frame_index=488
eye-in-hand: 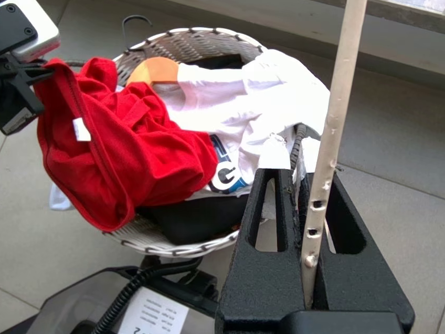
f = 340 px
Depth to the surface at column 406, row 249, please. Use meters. Close to 0.701 m.
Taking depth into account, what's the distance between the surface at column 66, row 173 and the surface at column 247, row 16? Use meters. About 0.538 m, straight-line.
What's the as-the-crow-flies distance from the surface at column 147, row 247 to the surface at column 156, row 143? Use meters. Approximately 0.156 m.
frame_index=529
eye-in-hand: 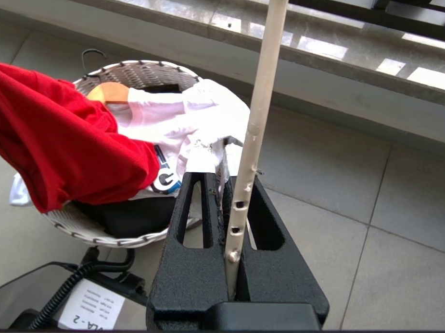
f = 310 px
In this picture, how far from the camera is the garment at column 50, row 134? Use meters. Approximately 0.375 m.
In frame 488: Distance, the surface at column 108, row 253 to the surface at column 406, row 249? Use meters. About 0.705 m.
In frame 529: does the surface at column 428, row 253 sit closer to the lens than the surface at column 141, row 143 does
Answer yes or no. No.
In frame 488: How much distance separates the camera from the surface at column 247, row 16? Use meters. I'd estimate 0.774 m.
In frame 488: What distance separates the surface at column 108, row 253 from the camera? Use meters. It's roughly 0.898 m from the lens.
